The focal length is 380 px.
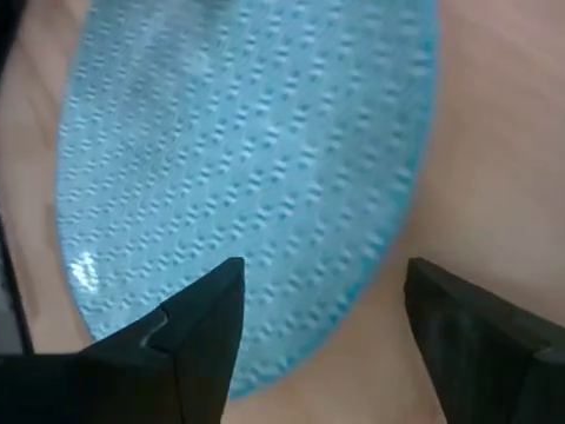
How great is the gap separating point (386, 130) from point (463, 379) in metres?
0.070

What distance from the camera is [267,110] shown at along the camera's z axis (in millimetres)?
146

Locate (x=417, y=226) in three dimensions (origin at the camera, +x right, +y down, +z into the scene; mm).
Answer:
(38, 4, 107)

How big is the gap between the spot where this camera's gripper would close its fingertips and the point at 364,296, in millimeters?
14

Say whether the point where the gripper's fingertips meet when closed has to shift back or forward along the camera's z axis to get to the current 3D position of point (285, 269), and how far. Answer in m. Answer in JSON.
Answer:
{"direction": "forward", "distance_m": 0.026}

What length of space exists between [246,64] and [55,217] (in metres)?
0.196

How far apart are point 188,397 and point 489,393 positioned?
53mm

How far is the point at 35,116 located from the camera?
1.038 ft

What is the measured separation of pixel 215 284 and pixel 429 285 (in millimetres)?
49

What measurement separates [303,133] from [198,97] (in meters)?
0.066

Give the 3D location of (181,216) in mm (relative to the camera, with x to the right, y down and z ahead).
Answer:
(-45, 2, 176)

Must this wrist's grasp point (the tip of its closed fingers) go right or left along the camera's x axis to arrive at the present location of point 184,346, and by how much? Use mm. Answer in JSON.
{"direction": "left", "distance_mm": 32}

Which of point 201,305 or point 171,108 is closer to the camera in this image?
point 201,305

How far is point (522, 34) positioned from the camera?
3.61 inches

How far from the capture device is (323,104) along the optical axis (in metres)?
0.129

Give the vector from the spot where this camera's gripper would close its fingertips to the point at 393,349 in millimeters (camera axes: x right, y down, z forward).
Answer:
(16, 22, 1)

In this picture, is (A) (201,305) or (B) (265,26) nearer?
(A) (201,305)

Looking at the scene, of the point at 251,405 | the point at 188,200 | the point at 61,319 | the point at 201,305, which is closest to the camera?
the point at 201,305

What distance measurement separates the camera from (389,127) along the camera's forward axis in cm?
11.3

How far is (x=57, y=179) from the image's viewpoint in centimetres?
27.2

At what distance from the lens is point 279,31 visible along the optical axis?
0.144m

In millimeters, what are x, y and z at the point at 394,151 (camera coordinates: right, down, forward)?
(33, -18, 112)

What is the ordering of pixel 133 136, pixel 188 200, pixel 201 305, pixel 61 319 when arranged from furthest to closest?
pixel 61 319 → pixel 133 136 → pixel 188 200 → pixel 201 305

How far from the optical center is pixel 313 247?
0.128 m

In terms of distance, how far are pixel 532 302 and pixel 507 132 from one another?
0.042 m

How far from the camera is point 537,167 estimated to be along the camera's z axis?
88 mm

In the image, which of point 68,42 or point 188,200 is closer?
point 188,200
